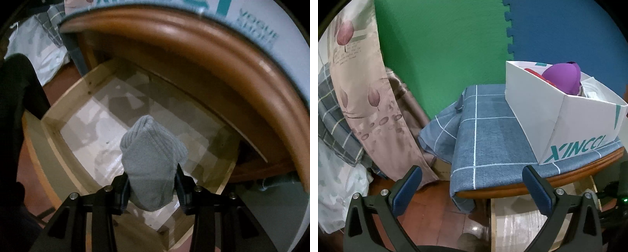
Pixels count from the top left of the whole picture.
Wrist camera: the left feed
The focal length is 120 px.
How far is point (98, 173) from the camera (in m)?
0.219
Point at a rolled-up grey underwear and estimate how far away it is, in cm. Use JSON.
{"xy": [153, 161], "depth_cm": 9.2}
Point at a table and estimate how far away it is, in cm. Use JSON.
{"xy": [213, 58], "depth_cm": 5.0}
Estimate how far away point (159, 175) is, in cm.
9.2
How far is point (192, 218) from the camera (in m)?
0.145
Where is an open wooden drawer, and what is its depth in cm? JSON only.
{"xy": [58, 134], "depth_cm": 22.6}
